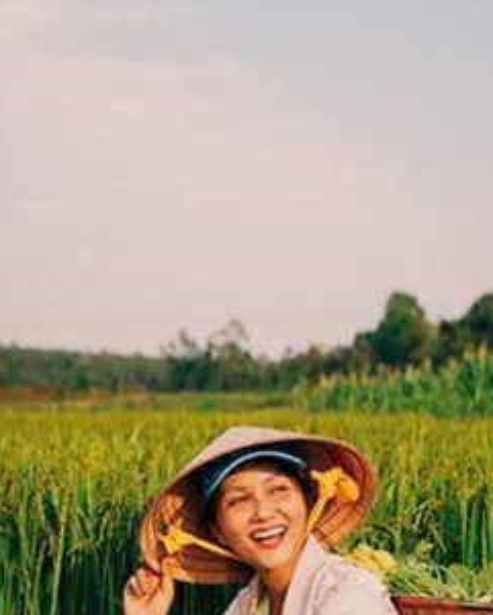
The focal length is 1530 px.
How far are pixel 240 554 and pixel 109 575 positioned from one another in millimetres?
1075

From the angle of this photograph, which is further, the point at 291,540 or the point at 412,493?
the point at 412,493

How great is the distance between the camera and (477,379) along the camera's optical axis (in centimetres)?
1759

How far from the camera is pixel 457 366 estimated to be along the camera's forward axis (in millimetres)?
19291

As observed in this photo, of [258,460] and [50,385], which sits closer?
[258,460]

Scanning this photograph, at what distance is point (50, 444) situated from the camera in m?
6.63

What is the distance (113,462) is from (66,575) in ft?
2.30

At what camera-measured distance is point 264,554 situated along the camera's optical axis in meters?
3.30

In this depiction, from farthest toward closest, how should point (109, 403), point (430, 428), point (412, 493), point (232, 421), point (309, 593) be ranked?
point (109, 403) → point (232, 421) → point (430, 428) → point (412, 493) → point (309, 593)

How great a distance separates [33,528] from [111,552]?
0.23 meters

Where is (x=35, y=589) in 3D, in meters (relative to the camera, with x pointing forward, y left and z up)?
(4.28, 0.59, -0.80)

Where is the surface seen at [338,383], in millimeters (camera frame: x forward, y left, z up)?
(20874, -1257, -1038)

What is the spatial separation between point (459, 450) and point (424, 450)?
0.16m

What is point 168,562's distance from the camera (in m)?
3.67

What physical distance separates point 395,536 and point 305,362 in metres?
19.7

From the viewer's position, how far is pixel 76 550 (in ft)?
14.3

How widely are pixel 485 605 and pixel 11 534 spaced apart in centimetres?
149

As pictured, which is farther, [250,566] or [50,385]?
[50,385]

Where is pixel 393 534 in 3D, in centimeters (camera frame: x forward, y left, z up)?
(435, -42, -65)

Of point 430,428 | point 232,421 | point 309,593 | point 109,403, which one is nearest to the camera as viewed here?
point 309,593

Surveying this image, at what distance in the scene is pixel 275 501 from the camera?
3356mm

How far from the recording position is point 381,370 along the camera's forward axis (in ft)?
67.4

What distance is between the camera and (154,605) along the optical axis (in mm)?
3496
